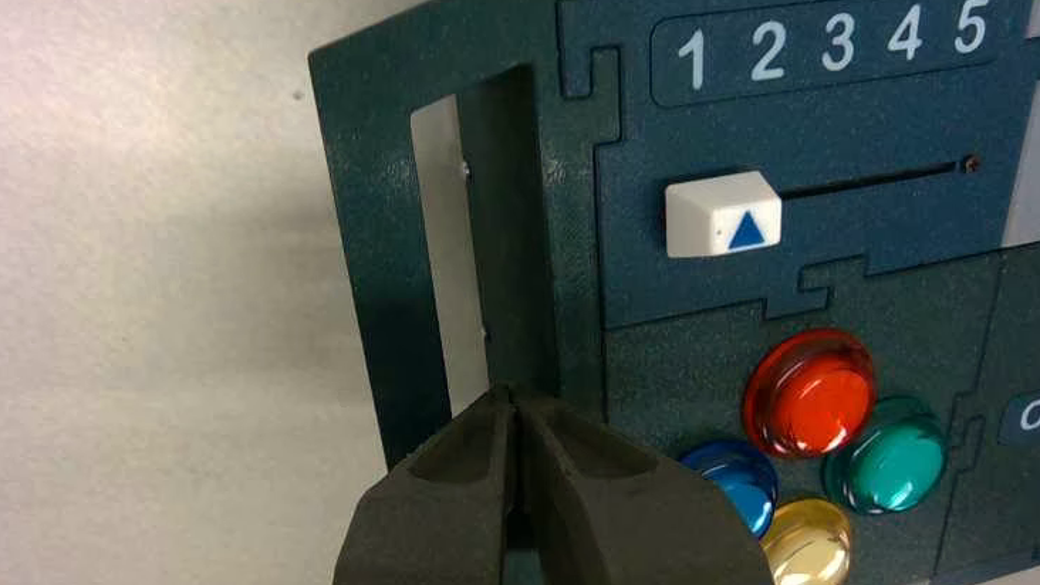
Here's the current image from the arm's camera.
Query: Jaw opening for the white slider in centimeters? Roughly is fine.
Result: 2 centimetres
